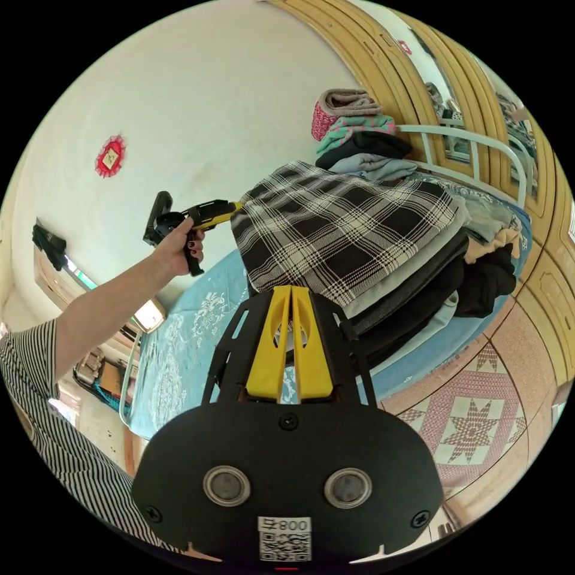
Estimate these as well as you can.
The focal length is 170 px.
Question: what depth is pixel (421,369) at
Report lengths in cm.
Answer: 29.3cm

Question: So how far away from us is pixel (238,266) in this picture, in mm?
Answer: 950mm

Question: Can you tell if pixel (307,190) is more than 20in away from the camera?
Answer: No

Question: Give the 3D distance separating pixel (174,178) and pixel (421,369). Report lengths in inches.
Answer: 55.7in

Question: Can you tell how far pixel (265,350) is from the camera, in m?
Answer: 0.074m

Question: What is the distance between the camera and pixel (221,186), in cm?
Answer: 86.3cm

